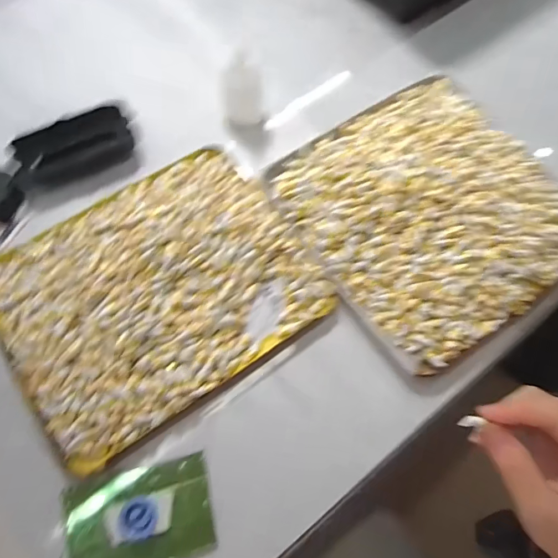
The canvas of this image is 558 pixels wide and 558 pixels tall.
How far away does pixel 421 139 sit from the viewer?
1.327ft

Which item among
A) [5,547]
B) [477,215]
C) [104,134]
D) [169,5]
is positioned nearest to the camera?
[5,547]

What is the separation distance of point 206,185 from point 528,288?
0.980ft

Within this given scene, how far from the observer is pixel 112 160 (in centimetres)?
42.8

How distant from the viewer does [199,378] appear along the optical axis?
0.329m

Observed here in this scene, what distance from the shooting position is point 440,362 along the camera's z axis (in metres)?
0.340

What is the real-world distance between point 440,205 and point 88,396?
0.326 metres

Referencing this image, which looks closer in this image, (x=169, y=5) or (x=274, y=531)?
(x=274, y=531)

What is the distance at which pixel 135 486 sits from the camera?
0.308 m

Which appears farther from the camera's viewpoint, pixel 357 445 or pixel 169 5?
pixel 169 5

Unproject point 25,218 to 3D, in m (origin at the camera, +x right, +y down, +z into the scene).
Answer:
(-0.232, -0.055, 0.401)

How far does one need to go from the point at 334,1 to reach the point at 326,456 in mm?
492

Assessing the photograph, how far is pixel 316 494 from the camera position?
33.0 cm

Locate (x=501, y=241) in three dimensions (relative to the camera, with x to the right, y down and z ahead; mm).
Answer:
(190, -32, 363)

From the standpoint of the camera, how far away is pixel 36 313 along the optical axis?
13.66 inches

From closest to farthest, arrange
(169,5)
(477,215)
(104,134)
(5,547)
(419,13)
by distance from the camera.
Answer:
(5,547)
(477,215)
(104,134)
(419,13)
(169,5)

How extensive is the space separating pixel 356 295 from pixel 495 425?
5.77 inches

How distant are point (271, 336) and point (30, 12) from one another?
43.5 centimetres

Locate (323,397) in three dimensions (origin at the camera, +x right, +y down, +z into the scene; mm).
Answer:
(38, 98, 353)

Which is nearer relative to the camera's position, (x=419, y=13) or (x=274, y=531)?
(x=274, y=531)

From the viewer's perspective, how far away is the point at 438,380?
0.341 m

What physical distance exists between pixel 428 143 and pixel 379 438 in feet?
0.882

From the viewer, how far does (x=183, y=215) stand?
1.238 ft
